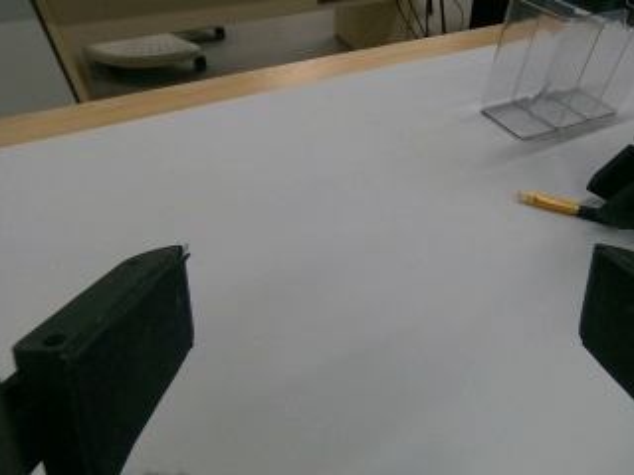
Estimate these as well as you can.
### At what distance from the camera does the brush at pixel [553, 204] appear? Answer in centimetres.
about 29.4 cm

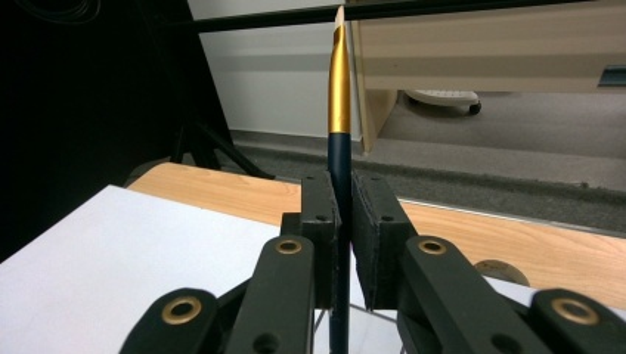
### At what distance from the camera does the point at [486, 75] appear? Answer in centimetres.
about 114.2 cm

